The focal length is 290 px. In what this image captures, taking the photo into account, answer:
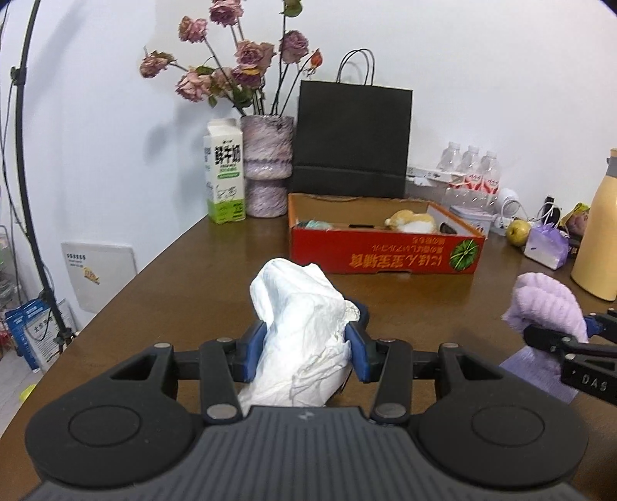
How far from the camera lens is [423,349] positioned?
0.919 ft

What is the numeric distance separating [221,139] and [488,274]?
1.944 feet

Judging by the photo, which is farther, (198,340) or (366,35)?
(366,35)

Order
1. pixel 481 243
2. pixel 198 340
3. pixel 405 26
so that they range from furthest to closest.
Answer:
pixel 405 26 → pixel 481 243 → pixel 198 340

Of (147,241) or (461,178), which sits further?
(147,241)

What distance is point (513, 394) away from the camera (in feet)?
0.18

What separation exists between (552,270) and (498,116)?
0.45 meters

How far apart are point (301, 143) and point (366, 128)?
0.15 meters

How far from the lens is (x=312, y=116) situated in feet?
1.89

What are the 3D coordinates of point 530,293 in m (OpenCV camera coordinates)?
(0.181, 0.029, 0.180)

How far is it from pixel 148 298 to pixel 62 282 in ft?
3.63

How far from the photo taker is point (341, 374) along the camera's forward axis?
0.13 m

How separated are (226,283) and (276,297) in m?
0.25

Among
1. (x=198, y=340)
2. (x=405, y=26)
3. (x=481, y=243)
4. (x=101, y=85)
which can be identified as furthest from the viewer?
(x=101, y=85)

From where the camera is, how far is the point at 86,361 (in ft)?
0.73

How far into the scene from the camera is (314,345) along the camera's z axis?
0.13 m

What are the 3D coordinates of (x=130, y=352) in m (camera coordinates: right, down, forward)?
(-0.186, 0.101, 0.250)

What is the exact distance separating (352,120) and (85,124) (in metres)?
0.88

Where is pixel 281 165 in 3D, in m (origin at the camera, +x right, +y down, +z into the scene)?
(-0.057, -0.205, 0.620)

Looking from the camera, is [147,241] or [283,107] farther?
[147,241]

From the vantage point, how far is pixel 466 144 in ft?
2.16

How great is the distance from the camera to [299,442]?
0.162 ft

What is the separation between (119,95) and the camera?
65.2cm
